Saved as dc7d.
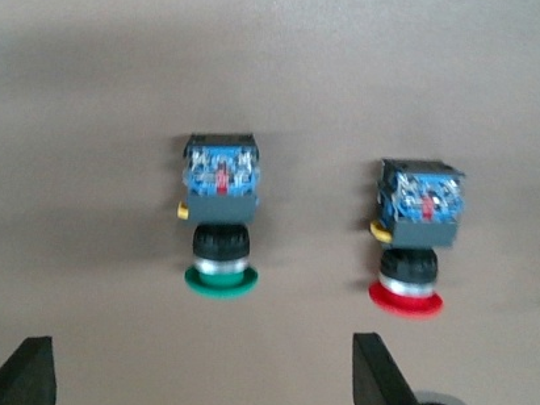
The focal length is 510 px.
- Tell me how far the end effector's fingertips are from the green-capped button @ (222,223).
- Approx. 0.094 metres.
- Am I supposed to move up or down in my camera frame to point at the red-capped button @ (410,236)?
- Up.
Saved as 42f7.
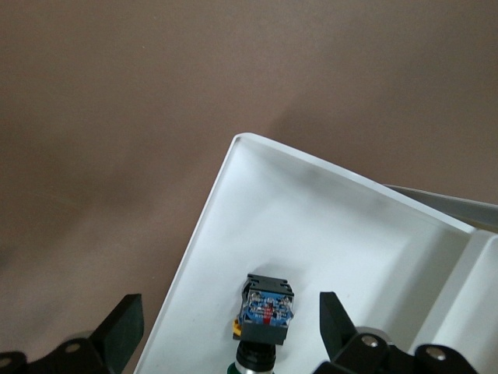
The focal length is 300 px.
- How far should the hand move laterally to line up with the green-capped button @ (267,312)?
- Right: 0.024 metres.
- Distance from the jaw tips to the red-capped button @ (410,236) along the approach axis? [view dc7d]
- Approx. 0.087 metres.
